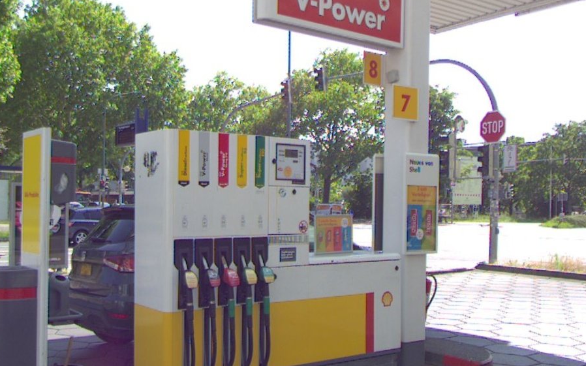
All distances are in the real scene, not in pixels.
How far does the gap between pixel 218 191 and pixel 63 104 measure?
52375mm

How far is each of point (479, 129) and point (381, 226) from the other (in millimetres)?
13982

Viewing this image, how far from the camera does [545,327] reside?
25.9 ft

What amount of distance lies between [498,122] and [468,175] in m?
60.3

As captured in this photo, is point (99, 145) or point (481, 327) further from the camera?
point (99, 145)

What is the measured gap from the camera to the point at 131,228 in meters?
4.52

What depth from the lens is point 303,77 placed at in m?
75.3

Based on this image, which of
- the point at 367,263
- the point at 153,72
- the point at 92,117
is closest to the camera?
the point at 367,263

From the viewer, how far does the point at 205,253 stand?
441cm

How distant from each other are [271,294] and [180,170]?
1178 mm

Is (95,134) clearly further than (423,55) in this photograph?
Yes

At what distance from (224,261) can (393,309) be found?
1842 mm

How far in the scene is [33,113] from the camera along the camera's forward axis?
5287cm

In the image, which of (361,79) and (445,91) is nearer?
(361,79)

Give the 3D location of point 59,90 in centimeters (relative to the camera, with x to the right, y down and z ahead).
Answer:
(-2035, -782, 5431)

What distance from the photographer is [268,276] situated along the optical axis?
4815 millimetres

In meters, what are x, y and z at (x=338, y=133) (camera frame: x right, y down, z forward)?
(4.50, -4.92, 67.64)

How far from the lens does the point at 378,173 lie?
6.14 m

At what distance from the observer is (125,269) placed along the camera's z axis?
4616 millimetres

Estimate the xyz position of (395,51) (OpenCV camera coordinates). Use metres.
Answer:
(0.91, -1.14, 6.05)

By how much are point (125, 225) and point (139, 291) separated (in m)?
0.46

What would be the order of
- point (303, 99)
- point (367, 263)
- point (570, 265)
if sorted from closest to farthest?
point (367, 263) < point (570, 265) < point (303, 99)

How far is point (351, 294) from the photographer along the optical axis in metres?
5.37
